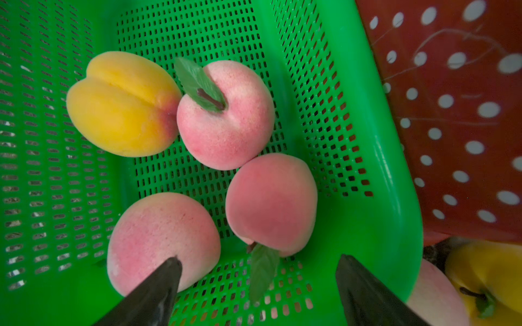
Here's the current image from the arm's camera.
The gripper needs to line up with the green basket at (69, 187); what side-to-side move does that take? Left by 0.16 metres
Tell me the horizontal and vertical moves to align the end effector with the leaf at (200, 87). Left by 0.04 metres and up by 0.07 metres
Should you shift left or right to be lined up with the orange-red peach at (165, 226)? Left
